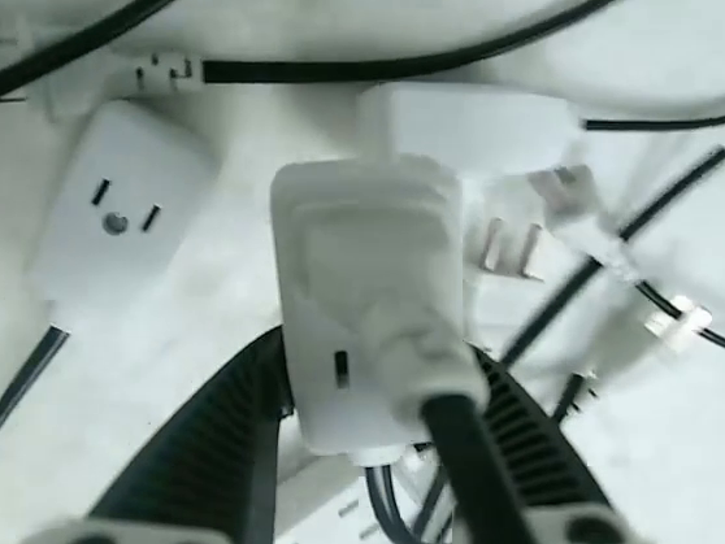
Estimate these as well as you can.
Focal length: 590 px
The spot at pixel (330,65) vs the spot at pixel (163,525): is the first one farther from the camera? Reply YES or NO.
YES.

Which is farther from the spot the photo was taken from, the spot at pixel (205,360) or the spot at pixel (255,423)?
I think the spot at pixel (205,360).

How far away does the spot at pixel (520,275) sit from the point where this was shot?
I'd say 18.6 centimetres.

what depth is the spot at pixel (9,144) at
Looks like 14.9 centimetres.

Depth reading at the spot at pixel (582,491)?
Estimated at 8.5 centimetres.

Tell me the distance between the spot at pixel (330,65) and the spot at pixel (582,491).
Approximately 11.9 centimetres.

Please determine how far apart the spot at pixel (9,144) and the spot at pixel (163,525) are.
~11.5 centimetres

